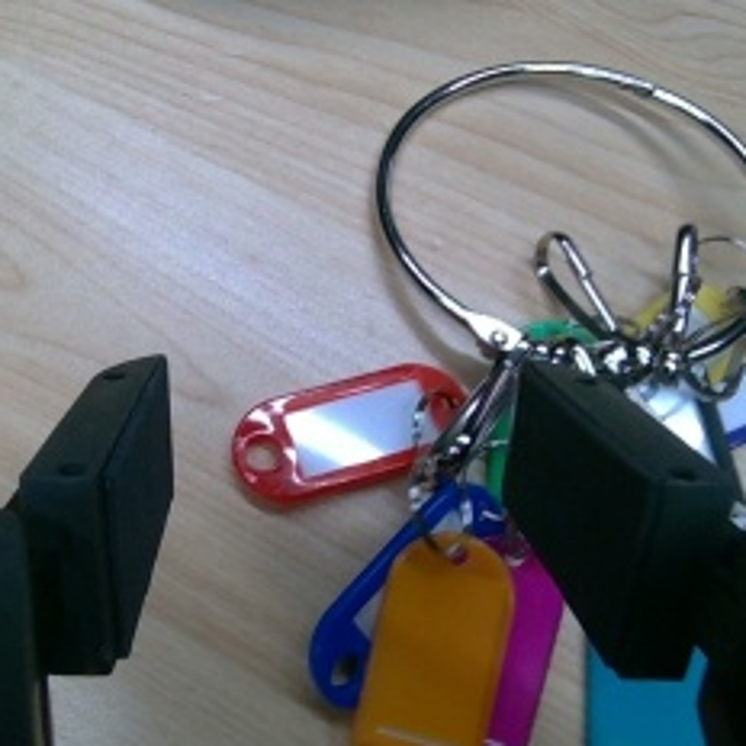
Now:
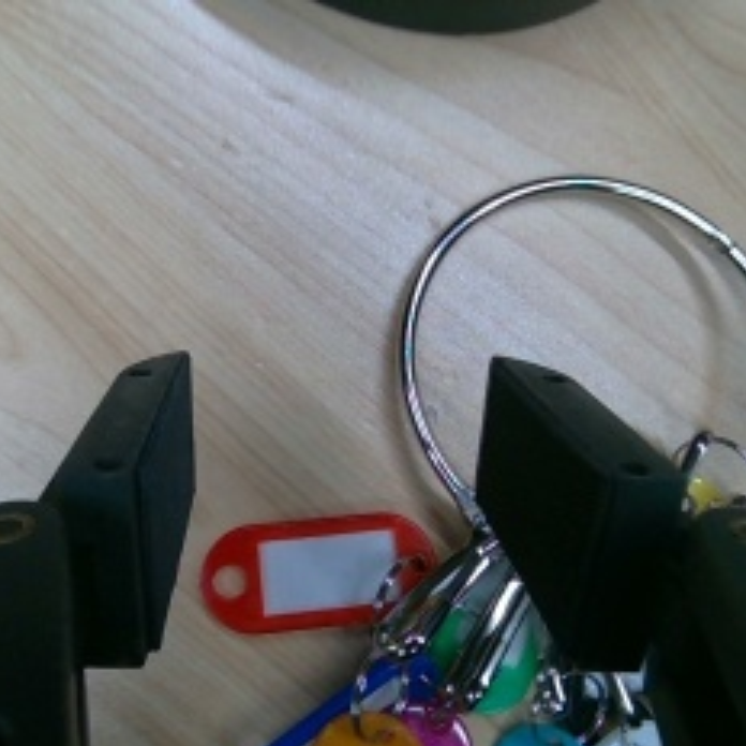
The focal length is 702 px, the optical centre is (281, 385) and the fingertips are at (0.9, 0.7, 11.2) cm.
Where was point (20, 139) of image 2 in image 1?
[10, 116]
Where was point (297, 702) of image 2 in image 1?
[343, 567]
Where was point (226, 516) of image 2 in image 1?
[245, 397]
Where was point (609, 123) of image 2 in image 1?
[515, 32]
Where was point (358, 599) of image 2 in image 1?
[393, 449]
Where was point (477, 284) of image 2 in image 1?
[438, 167]
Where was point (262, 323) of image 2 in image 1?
[248, 224]
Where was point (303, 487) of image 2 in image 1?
[317, 360]
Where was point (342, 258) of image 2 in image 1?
[311, 164]
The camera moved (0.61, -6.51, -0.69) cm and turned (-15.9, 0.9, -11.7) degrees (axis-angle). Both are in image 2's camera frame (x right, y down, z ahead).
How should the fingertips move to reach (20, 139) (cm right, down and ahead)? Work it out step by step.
Match in image 1: (10, 116)
Lens distortion: small
With the camera's turn undone = (10, 116) rotated by (15.9, -0.9, 11.7) degrees = (41, -208)
Disparity in y = -208 - 139 = -347 px
Pixels from centre = -208 - 385 = -593 px
Depth = (focal length * move down - pixels from centre * move ahead) / disparity = (702 * (-6.51) - (-593) * (-0.69)) / (-347) = (-4570.02 - 409.17) / (-347) = -4979.19 / (-347) = 14.3 cm
Right of the camera = (x - centre x) * depth / focal length = (20 - 281) * 14.3 / 702 = -5.3 cm
Down from the camera = (y - centre y) * depth / focal length = (139 - 385) * 14.3 / 702 = -5.0 cm
Offset = (right, down, depth) - fingertips = (-5.3, -5.0, 14.3) - (0.9, 0.7, 11.2) = (-6.2, -5.7, 3.1) cm
Would closing now pinch that exact spot? no
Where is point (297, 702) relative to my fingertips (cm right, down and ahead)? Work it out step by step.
Match in image 1: (343, 567)
Lens distortion: small
With the camera's turn undone = (343, 567) rotated by (15.9, -0.9, 11.7) degrees = (313, 377)
Disparity in y = 377 - 702 = -325 px
Pixels from centre = 377 - 385 = -8 px
Depth = (focal length * move down - pixels from centre * move ahead) / disparity = (702 * (-6.51) - (-8) * (-0.69)) / (-325) = (-4570.02 - 5.52) / (-325) = -4575.54 / (-325) = 14.1 cm
Right of the camera = (x - centre x) * depth / focal length = (297 - 281) * 14.1 / 702 = 0.3 cm
Down from the camera = (y - centre y) * depth / focal length = (702 - 385) * 14.1 / 702 = 6.4 cm
Offset = (right, down, depth) - fingertips = (0.3, 6.4, 14.1) - (0.9, 0.7, 11.2) = (-0.6, 5.7, 2.9) cm
Would closing now pinch that exact spot? no
